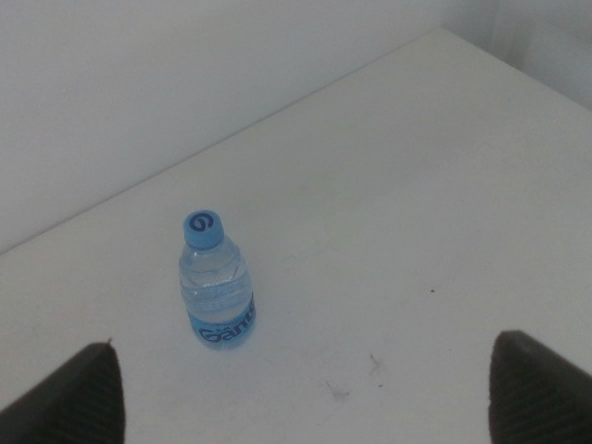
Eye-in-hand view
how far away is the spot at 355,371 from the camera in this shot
Around 58 cm
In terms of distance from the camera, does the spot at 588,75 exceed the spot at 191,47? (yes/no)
Yes
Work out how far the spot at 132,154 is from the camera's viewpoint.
Around 72 cm
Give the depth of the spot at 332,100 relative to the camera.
Around 84 cm
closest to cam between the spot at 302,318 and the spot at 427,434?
The spot at 427,434
